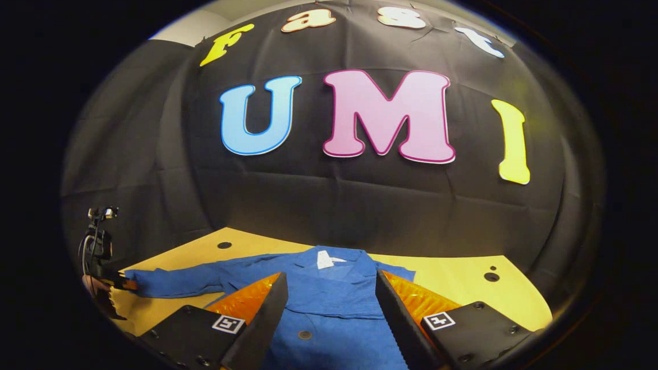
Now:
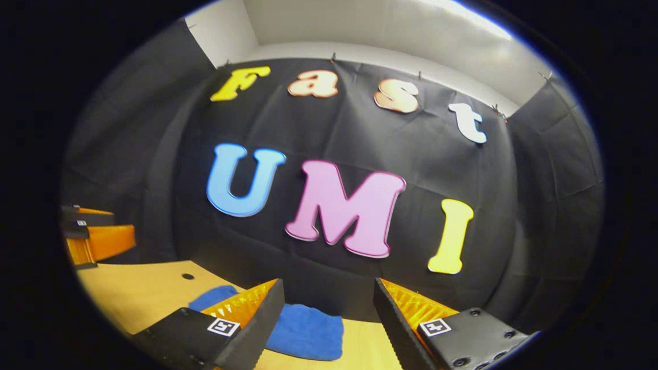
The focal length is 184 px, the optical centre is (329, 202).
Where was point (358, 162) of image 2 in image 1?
[388, 65]
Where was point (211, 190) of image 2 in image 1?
[226, 138]
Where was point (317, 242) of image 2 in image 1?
[366, 156]
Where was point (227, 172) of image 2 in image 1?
[239, 114]
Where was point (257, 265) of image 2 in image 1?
[300, 206]
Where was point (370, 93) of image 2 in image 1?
[372, 17]
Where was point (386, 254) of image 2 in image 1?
[452, 158]
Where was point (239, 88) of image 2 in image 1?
[226, 46]
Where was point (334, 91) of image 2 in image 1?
[332, 19]
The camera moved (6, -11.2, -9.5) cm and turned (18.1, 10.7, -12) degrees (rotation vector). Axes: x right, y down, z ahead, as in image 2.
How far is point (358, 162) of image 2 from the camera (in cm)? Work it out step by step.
In image 1: (388, 65)
Lens distortion: too large to triangulate
Depth by eye ≈ 61.6 cm
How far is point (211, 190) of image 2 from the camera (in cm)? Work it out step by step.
In image 1: (226, 138)
Lens distortion: too large to triangulate
Depth by eye ≈ 62.5 cm
